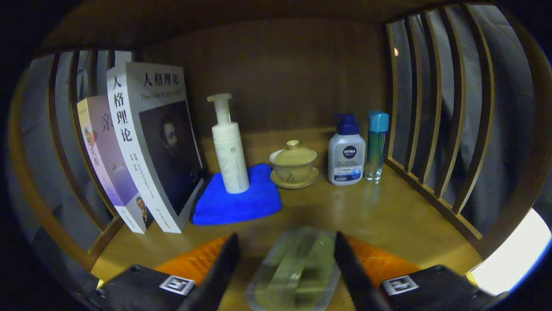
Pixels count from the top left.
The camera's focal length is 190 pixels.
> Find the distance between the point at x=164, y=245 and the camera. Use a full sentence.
The range from the camera to the point at x=164, y=245 is 21.9 cm.
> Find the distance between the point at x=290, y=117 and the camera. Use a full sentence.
The range from the camera to the point at x=290, y=117 is 37.6 cm.
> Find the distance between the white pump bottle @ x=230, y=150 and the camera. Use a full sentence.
The range from the camera to the white pump bottle @ x=230, y=150 is 29.2 cm.
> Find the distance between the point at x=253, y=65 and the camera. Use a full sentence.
The range from the camera to the point at x=253, y=65 is 33.3 cm.
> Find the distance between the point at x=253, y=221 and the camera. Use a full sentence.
The range from the camera to the point at x=253, y=221 is 26.7 cm.
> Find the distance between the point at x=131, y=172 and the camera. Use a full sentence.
The range from the camera to the point at x=131, y=172 is 19.8 cm.
